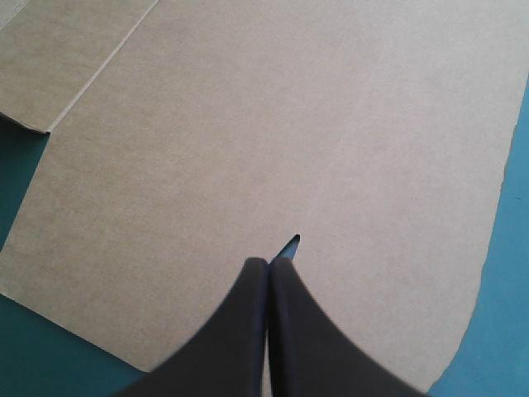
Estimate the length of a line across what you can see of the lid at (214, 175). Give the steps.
Real size ≈ 27.9 cm
Edge pixels: (41, 162), (497, 197)
Size in pixels = √((497 − 41)² + (197 − 162)²) = 457 px
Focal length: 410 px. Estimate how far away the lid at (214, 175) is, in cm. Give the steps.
Distance = focal length × real size / size in pixels = 410 × 27.9 / 457 = 25.0 cm
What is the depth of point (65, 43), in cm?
30.5
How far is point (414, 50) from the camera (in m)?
0.296
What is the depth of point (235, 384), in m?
0.061
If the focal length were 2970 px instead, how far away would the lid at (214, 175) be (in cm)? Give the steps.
Distance = focal length × real size / size in pixels = 2970 × 27.9 / 457 = 181.3 cm
